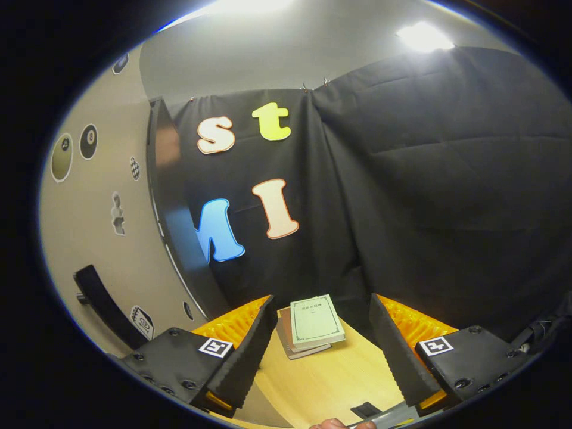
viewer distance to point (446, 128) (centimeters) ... 44.3
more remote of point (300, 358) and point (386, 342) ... point (300, 358)
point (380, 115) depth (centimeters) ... 67.1
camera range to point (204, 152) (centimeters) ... 81.9
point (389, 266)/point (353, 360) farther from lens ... point (389, 266)
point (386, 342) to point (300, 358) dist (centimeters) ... 62.5
